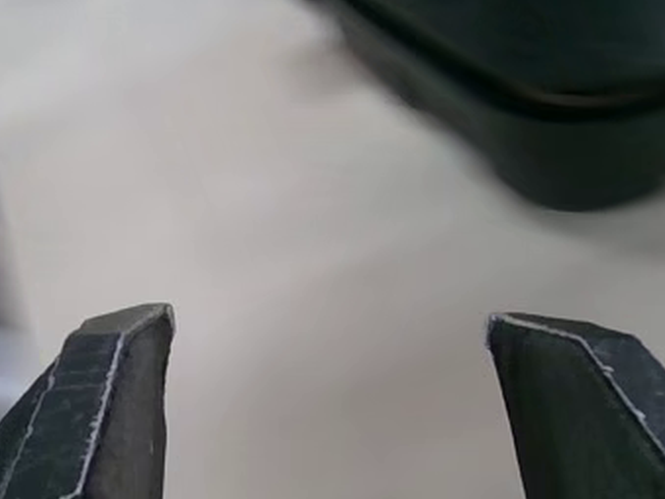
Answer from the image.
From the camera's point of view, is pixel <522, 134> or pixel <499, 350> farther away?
pixel <522, 134>
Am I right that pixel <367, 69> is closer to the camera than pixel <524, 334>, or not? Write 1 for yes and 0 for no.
0
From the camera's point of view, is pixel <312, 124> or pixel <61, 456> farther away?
pixel <312, 124>
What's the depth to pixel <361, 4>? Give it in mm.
~179 mm
